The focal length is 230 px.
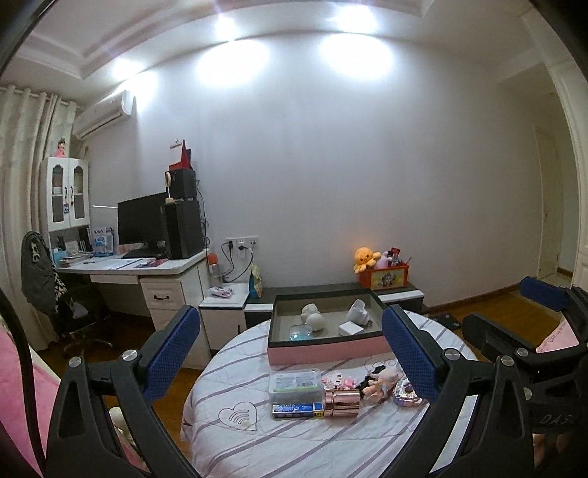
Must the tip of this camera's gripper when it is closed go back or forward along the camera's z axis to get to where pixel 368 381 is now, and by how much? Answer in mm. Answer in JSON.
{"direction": "forward", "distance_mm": 179}

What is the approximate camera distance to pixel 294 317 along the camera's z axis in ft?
1.903

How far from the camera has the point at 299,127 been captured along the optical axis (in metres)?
1.459

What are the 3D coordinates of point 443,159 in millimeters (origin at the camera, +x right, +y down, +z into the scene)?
(1258, -675, 1442)

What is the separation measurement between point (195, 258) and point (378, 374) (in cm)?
125.2

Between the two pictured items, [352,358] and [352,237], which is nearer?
[352,358]

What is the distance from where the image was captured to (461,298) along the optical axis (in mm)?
1618

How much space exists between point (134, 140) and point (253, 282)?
1.620 m

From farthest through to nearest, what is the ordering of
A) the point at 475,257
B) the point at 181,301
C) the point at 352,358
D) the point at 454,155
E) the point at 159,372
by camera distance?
the point at 475,257
the point at 454,155
the point at 181,301
the point at 352,358
the point at 159,372

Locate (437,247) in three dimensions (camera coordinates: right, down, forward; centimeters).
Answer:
(120.2, 4.3, 155.1)

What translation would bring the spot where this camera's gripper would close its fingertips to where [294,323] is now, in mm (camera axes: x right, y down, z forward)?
(14, 170, 421)

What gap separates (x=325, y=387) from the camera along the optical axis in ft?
1.017

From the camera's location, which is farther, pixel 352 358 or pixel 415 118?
pixel 415 118

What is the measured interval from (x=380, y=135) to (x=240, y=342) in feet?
5.278

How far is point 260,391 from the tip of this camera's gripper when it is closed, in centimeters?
29.3

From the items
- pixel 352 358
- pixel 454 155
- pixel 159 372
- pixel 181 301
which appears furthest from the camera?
pixel 454 155

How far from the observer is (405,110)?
140.1 centimetres

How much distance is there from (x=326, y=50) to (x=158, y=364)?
2088 mm

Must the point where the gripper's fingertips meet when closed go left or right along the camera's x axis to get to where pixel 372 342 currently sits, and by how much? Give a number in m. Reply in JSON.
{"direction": "right", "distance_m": 0.164}

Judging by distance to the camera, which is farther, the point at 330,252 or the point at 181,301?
the point at 330,252

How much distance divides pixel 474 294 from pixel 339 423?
7.295ft

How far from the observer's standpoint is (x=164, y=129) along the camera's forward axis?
1487mm

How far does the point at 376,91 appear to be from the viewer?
4.555 feet

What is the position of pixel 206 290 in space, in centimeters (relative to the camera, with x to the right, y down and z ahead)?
(-55.0, 32.5, 143.1)

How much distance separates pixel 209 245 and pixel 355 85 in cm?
166.3

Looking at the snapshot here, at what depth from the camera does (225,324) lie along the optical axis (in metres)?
1.297

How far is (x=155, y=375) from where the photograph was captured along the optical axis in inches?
2.46
